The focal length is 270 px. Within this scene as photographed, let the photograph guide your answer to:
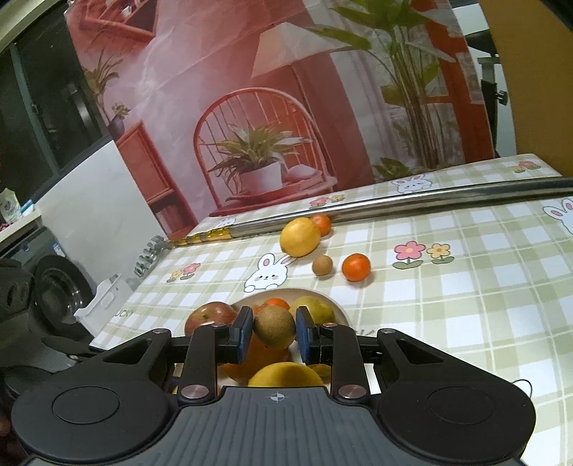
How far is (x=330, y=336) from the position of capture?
9.9cm

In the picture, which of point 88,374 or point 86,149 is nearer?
point 88,374

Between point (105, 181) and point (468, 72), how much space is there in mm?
1685

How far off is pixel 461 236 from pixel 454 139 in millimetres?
469

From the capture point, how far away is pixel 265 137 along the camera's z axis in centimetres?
74.7

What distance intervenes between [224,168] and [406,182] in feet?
1.91

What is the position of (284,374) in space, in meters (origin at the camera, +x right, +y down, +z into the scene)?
(0.007, 0.090, 0.183)

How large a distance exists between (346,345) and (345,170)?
73.6 cm

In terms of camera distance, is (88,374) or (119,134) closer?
(88,374)

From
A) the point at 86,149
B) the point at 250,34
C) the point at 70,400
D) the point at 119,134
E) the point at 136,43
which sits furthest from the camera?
the point at 86,149

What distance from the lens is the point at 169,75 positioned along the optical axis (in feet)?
2.25

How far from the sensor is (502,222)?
0.870 feet

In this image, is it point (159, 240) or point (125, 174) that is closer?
point (159, 240)

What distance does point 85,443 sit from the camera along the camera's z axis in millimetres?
31

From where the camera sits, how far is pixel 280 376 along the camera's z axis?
0.18 metres

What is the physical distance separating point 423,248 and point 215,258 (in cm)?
38.4

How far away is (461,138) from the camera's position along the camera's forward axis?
0.56m

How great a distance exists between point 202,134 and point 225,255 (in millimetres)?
487

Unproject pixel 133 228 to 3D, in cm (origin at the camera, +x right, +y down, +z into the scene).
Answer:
(-82.4, -13.1, 140.6)

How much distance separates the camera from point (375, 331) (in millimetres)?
243

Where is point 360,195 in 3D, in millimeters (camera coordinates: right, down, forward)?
(172, -113, 514)

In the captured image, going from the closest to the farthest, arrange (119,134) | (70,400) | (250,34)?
1. (70,400)
2. (250,34)
3. (119,134)

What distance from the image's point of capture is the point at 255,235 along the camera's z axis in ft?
1.79
